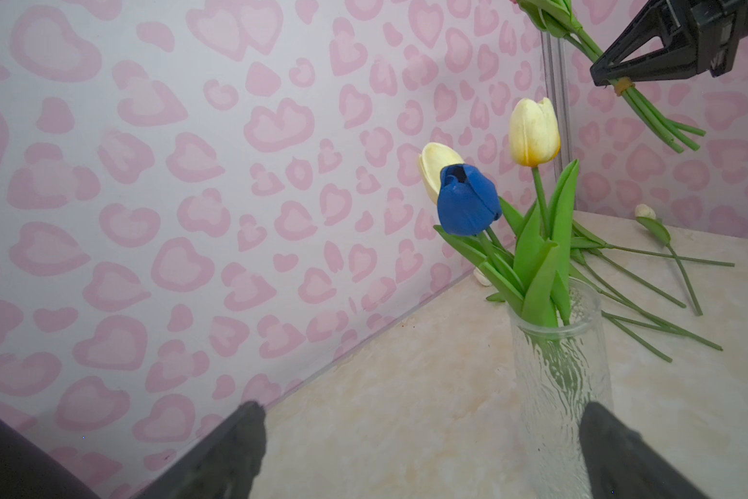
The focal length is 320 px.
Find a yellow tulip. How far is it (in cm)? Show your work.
Pixel: (534, 126)
Opposite edges: (509, 133), (558, 131)
Apparent span = sqrt((558 - 509)^2 + (133 - 131)^2) = 49 px
Actual span: about 3.3 cm
Distance = focal length * actual span / apparent span = 320 * 3.3 / 49 = 21.6 cm
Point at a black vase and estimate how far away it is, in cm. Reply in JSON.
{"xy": [51, 493], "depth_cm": 31.9}
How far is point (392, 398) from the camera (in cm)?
46.2
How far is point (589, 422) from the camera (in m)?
0.090
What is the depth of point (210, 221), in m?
0.461
